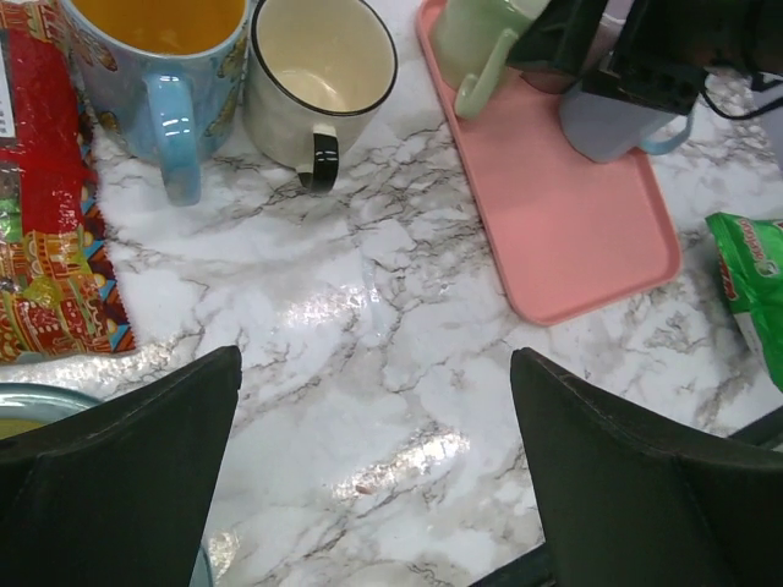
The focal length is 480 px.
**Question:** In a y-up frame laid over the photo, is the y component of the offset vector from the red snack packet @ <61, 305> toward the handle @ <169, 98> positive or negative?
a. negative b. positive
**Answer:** b

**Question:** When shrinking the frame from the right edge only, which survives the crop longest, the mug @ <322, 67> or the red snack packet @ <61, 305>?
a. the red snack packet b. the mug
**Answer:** a

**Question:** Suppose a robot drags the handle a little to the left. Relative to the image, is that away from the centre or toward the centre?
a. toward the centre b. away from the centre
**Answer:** b

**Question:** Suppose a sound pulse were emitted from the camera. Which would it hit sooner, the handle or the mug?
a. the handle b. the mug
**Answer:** a

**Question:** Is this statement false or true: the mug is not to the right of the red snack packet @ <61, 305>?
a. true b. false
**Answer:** b

